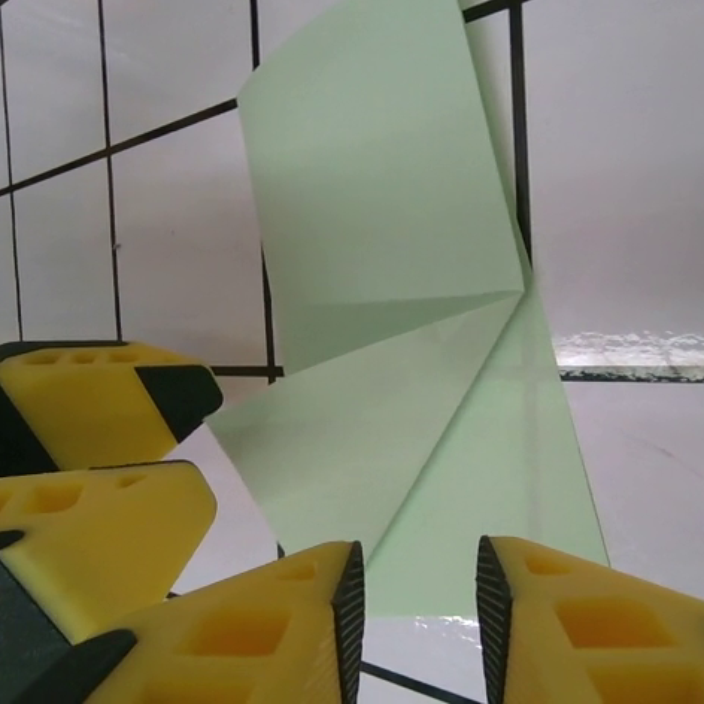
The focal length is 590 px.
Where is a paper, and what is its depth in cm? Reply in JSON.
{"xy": [413, 436], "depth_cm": 18.2}
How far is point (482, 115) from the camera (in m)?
0.162
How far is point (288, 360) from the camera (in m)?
0.210
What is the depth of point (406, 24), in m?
0.175
